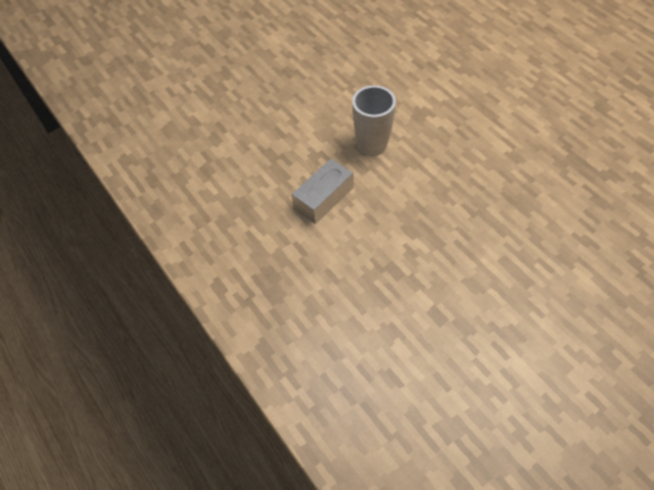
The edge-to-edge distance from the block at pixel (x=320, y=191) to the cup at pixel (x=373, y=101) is 5 centimetres.
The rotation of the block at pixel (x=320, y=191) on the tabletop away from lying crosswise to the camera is 49°.
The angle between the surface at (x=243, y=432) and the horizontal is 0°.
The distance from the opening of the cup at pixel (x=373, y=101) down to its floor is 9 centimetres.
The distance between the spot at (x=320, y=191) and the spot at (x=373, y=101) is 16 centimetres.
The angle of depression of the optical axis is 58°.
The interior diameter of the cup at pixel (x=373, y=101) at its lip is 5 centimetres.
